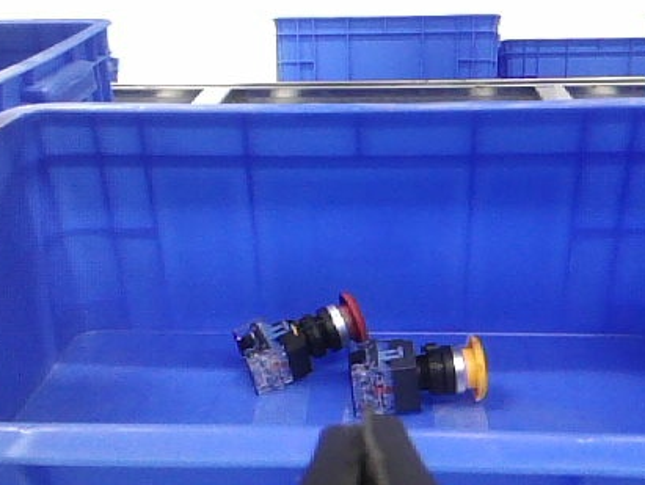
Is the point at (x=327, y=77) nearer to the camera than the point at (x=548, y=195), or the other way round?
the point at (x=548, y=195)
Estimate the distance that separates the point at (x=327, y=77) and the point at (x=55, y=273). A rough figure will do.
about 1078 mm
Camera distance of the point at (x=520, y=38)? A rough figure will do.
about 1777 mm
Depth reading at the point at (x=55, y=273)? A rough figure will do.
about 512 mm
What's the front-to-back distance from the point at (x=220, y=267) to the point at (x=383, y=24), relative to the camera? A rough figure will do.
about 962 mm
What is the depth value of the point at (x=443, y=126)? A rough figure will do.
about 465 mm
